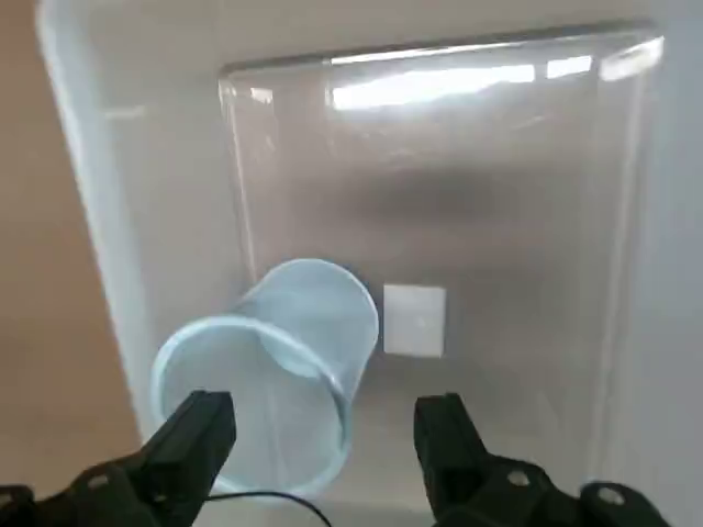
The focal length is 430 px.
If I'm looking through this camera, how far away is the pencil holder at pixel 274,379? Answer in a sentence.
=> Seen from the camera, the pencil holder at pixel 274,379 lies at a depth of 28.7cm.
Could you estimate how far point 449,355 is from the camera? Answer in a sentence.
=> Point 449,355 has a depth from the camera of 25.6cm.
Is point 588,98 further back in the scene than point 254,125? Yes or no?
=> no
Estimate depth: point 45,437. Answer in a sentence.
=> Seen from the camera, point 45,437 lies at a depth of 35.2cm.
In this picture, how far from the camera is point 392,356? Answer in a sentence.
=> Seen from the camera, point 392,356 lies at a depth of 26.4cm.
